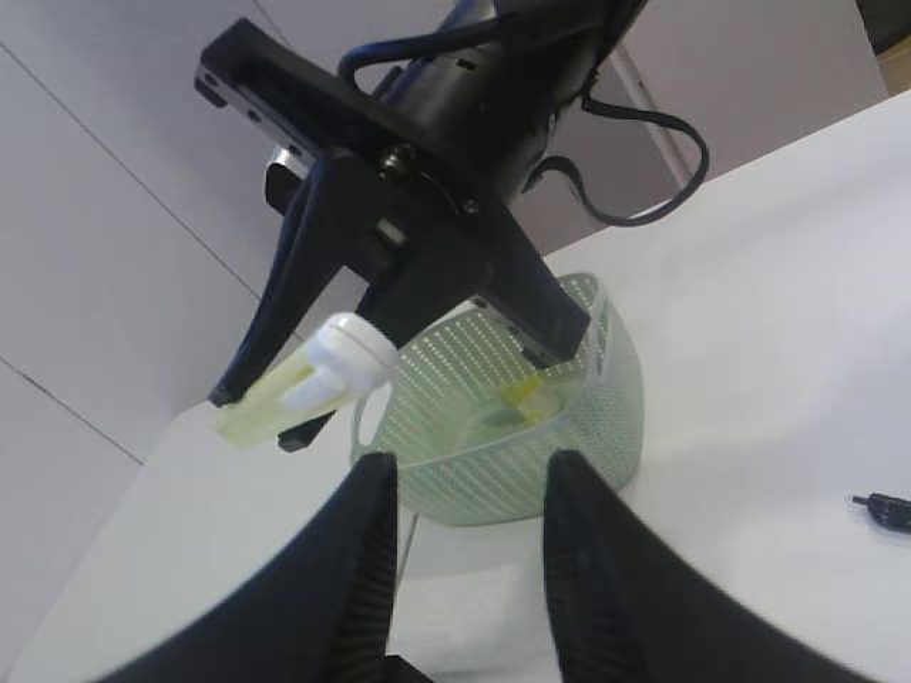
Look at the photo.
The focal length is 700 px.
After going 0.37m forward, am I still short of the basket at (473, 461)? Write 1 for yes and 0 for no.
0
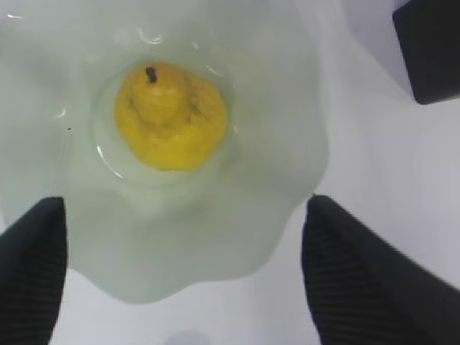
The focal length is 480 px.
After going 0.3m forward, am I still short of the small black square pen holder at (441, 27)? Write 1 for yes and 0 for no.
0
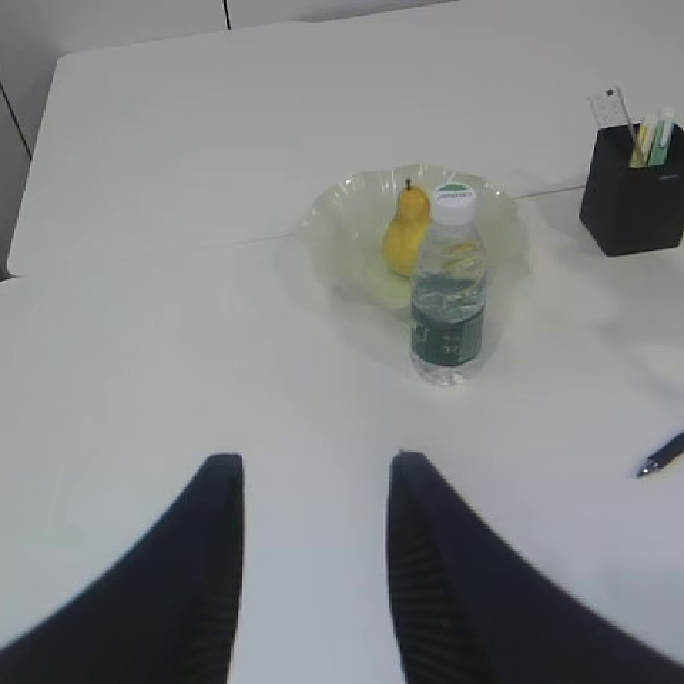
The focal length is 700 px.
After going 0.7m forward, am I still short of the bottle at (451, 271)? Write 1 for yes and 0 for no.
0
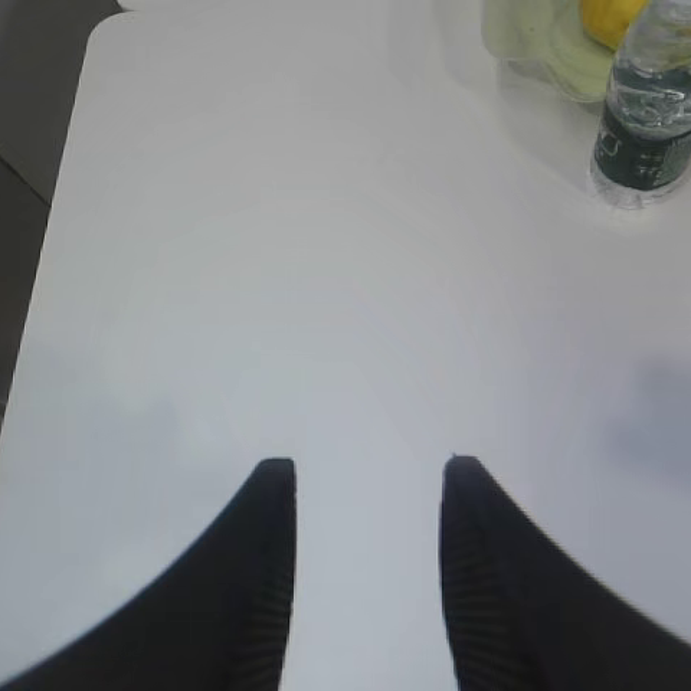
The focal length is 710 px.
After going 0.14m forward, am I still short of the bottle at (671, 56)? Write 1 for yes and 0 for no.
1
